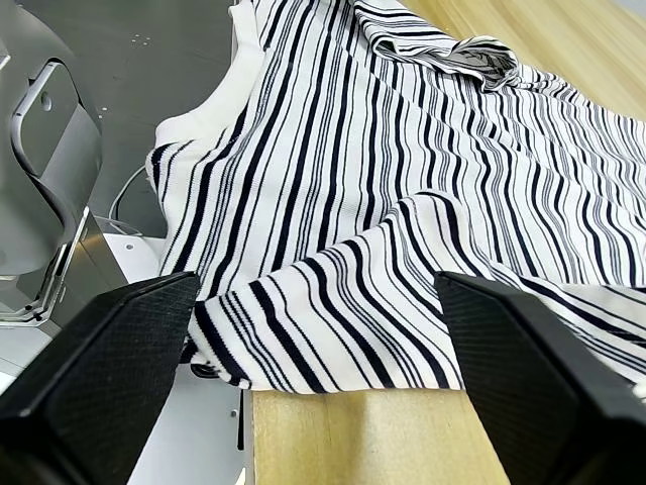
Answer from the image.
<question>please estimate depth for the striped hem at (333, 345)
Measure in centimeters.</question>
<answer>Looks like 10.5 centimeters.</answer>
<question>Need depth of the spot at (239, 371) from the camera. Measure in centimeters.</question>
<answer>About 9.3 centimeters from the camera.</answer>
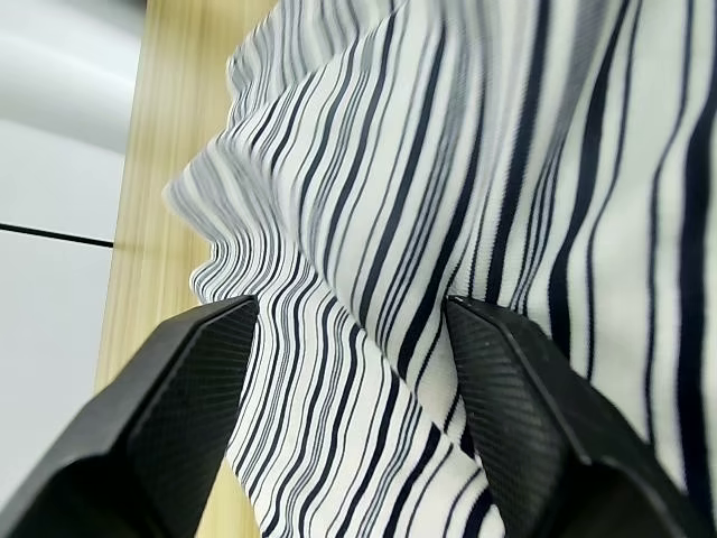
<question>please estimate depth for the striped T-shirt at (471, 147)
Measure in centimeters.</question>
<answer>Looks like 8.8 centimeters.</answer>
<question>Need depth of the spot at (457, 136) from the camera. Measure in centimeters.</question>
<answer>About 8.9 centimeters from the camera.</answer>
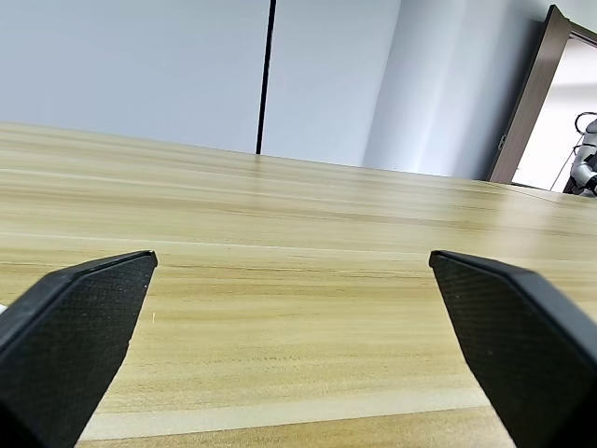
<question>please estimate depth for the spot at (581, 245)
Measure in centimeters.</question>
<answer>Looks like 40.6 centimeters.</answer>
<question>Need depth of the spot at (409, 324) from the camera. Measure in centimeters.</question>
<answer>About 18.1 centimeters from the camera.</answer>
